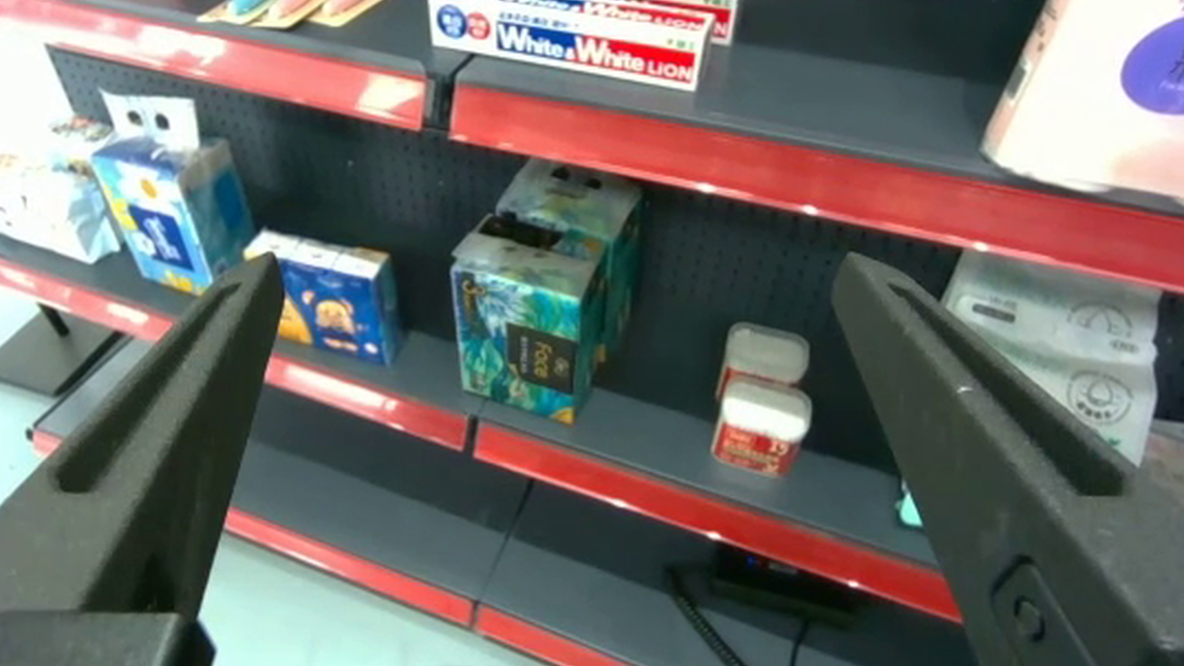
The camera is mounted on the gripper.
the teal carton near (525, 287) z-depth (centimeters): 66
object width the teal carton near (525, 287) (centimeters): 14
